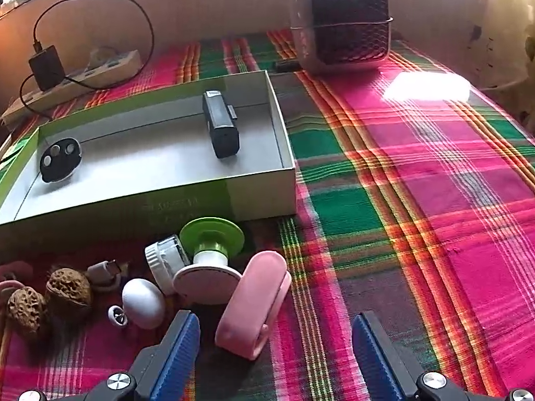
the pink clip @ <254, 307> longest visible dimension - 48mm.
camera-to-green-and-white suction holder @ <211, 247> distance - 152mm.
the green-and-white suction holder @ <211, 247> distance from the plaid cloth @ <458, 210> - 156mm.
the pink clip @ <254, 307> observed depth - 132mm.
foreground pick, the plaid cloth @ <458, 210> vs the small white jar @ <166, 258> - The small white jar.
the pink clip @ <254, 307> width (real) - 21mm.
